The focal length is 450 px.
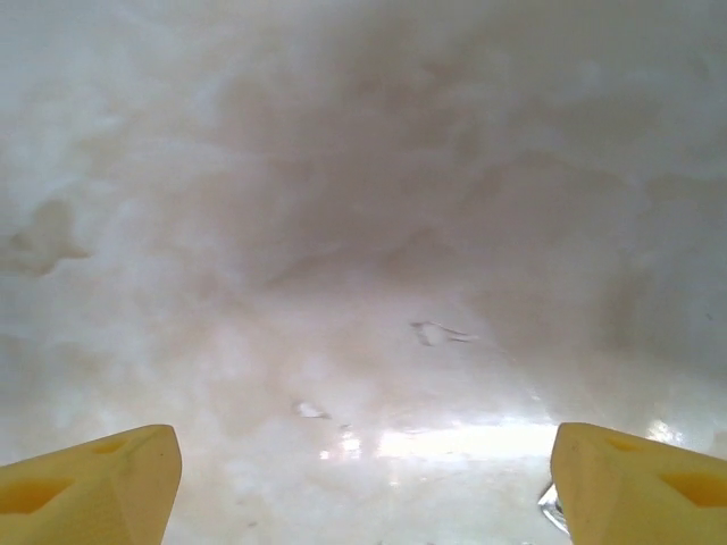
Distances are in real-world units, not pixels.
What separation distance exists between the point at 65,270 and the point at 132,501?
0.14m

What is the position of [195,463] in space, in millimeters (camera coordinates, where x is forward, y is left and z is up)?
(171, 65, -72)

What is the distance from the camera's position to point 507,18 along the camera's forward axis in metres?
0.11

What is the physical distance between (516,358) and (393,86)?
3.23 inches

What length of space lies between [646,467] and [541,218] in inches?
2.51

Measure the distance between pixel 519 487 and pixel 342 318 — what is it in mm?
71

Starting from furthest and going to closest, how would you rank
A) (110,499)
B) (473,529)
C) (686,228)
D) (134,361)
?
(134,361)
(473,529)
(686,228)
(110,499)

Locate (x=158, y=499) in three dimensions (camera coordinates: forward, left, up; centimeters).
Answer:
(8.5, 4.0, -4.3)

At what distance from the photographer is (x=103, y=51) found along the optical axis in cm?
15.5

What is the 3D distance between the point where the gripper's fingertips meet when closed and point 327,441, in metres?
0.06

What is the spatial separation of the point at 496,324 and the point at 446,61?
0.234ft

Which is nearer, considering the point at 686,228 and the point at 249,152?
the point at 686,228

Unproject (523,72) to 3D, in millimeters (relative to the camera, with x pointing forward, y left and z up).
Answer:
(111, -40, 51)

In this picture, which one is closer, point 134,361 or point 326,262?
point 326,262

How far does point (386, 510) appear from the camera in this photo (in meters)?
0.14

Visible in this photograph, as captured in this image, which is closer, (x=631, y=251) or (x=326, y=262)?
(x=631, y=251)

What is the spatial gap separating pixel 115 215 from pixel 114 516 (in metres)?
0.12

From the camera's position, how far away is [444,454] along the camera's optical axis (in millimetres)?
135

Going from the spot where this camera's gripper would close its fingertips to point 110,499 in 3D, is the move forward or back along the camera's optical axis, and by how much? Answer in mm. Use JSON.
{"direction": "back", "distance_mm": 23}

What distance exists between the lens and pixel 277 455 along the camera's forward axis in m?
0.16

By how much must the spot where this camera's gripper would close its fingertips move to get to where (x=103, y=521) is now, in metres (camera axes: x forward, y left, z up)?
(-0.025, 0.041, -0.003)

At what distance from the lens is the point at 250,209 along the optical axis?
144 mm

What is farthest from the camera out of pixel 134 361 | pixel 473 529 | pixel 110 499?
pixel 134 361

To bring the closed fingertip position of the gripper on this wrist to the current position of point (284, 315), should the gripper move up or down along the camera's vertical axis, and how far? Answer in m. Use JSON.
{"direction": "up", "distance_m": 0.023}

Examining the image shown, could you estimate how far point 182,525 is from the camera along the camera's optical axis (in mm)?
179

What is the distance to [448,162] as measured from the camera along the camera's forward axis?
0.396 feet

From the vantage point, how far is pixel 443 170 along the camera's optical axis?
12.1cm
